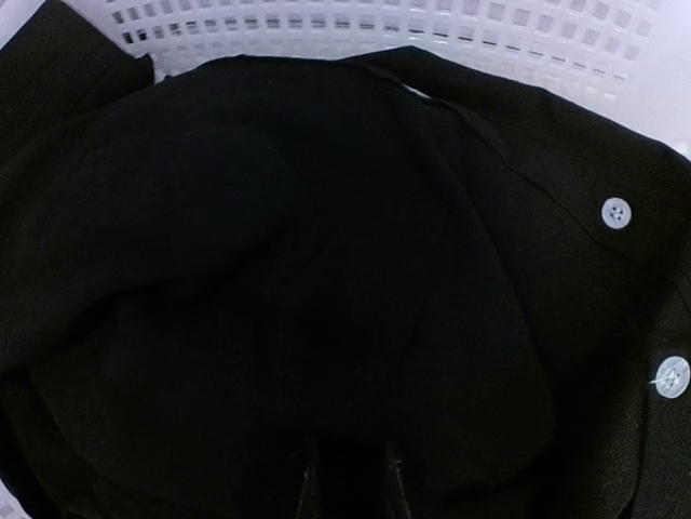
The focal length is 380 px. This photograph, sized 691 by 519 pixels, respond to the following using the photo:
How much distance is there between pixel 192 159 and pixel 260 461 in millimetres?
92

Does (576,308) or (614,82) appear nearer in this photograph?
(576,308)

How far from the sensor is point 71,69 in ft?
0.423

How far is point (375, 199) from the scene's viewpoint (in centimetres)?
12.7

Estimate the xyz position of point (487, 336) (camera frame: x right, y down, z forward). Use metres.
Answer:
(0.042, 0.023, 0.108)

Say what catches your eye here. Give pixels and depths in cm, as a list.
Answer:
- black long sleeve shirt (324,249): 12.0 cm

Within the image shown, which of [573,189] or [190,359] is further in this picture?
[573,189]

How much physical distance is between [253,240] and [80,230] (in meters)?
0.059

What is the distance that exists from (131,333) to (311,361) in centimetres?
5.5

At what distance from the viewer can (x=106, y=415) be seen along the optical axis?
9.0 cm

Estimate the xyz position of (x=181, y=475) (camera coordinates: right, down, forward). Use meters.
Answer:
(-0.046, 0.060, 0.088)

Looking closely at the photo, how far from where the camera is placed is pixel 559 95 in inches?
5.80

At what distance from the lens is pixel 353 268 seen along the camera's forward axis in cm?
11.8

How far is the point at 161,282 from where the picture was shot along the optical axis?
103 mm

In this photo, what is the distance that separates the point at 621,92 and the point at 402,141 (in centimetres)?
11.3

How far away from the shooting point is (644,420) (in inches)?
3.24

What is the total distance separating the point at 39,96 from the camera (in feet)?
0.388

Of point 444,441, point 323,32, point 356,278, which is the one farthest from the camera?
point 323,32
